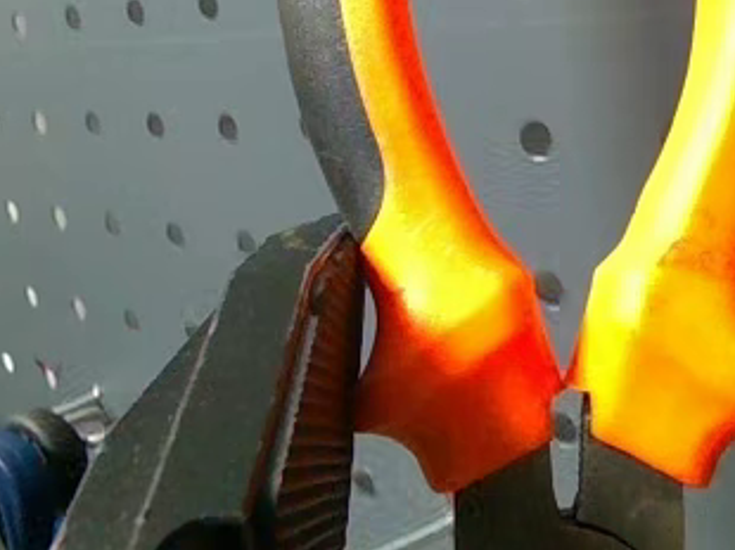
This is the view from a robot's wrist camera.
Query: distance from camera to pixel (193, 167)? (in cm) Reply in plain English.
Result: About 20.7 cm from the camera.
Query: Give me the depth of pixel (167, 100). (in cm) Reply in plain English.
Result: Pixel (167, 100) sits about 20.6 cm away.
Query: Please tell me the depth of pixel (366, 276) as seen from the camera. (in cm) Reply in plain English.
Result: 8.6 cm or so.
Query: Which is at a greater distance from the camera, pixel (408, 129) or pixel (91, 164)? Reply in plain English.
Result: It would be pixel (91, 164).
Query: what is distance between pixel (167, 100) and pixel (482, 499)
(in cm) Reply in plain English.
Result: Approximately 14.4 cm.
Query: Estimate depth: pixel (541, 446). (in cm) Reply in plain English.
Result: I'd say 8.3 cm.
